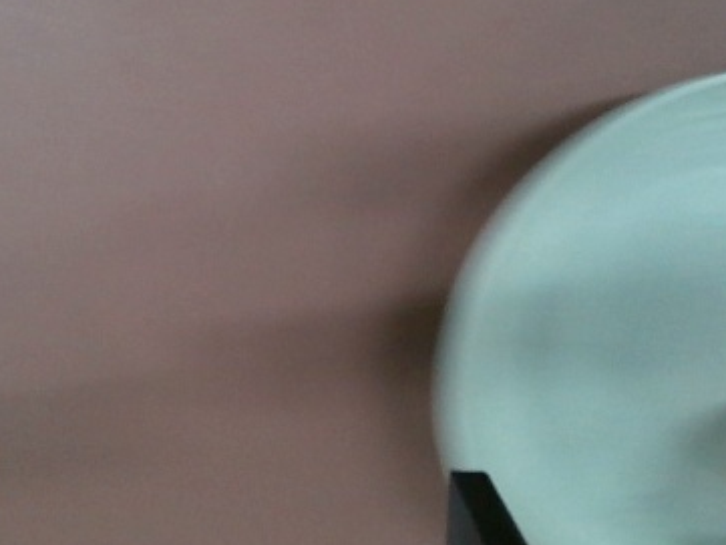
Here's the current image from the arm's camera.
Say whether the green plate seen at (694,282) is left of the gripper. No
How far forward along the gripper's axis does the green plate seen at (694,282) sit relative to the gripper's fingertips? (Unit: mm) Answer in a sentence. The gripper's remaining advance to be level with the green plate seen at (694,282) is 134 millimetres.
